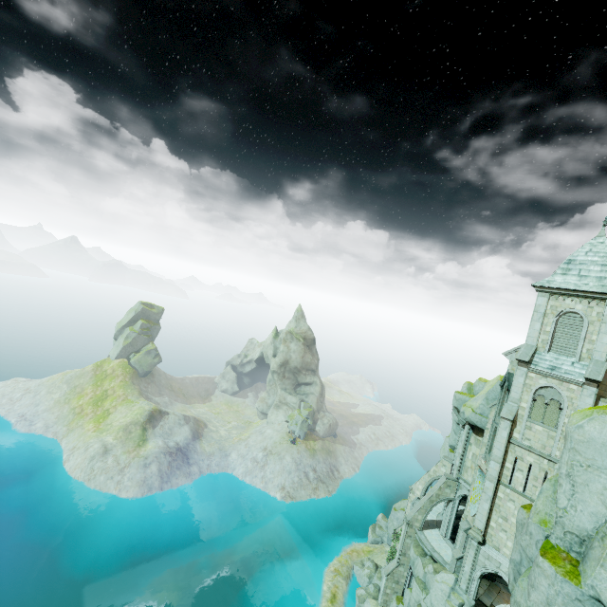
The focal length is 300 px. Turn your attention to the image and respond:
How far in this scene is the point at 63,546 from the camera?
41.9m

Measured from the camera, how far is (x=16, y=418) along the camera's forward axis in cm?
6059

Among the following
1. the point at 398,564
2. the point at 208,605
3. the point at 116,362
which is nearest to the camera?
the point at 398,564

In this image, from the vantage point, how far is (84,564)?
3981 centimetres

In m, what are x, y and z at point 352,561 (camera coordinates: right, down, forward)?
(7.28, 38.39, 45.25)

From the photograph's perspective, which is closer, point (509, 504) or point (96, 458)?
point (509, 504)

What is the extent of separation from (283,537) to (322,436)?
22533 mm

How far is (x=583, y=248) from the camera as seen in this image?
24.5 meters

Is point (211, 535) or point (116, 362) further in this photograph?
point (116, 362)

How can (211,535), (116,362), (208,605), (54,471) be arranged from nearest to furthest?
(208,605) → (211,535) → (54,471) → (116,362)

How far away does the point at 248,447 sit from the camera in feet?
208

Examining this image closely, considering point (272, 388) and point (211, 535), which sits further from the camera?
point (272, 388)

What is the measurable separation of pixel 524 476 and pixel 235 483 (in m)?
50.3

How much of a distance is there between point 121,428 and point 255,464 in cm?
2598

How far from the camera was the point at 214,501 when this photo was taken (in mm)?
53469

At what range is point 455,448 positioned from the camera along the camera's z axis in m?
36.8

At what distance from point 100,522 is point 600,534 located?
58.9 m

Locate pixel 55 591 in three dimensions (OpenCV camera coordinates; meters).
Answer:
(-30.82, 35.77, 37.72)

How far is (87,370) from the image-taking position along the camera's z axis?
69250mm

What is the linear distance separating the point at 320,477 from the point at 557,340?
52.1m

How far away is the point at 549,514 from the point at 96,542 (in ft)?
184

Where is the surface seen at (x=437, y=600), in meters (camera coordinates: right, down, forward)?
(11.23, 24.87, 25.39)

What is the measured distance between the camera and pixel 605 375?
21438mm
